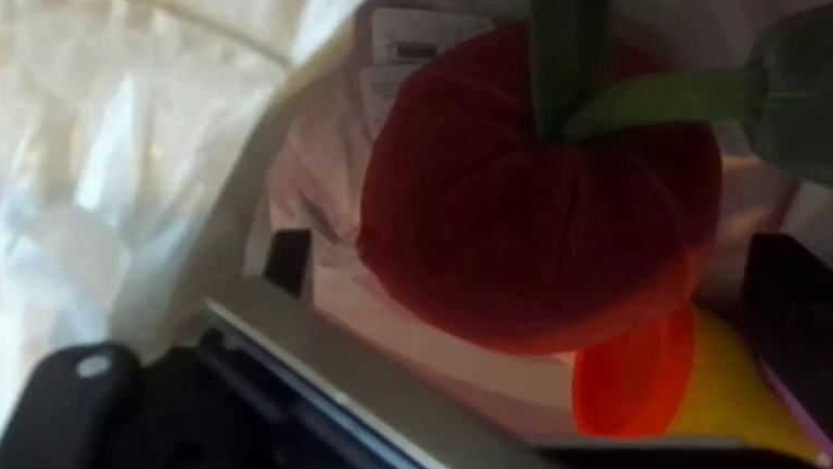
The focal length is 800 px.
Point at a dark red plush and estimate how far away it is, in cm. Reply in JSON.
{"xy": [540, 232], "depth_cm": 17.2}
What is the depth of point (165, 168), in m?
0.124
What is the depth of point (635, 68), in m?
0.189
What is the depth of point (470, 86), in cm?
18.6
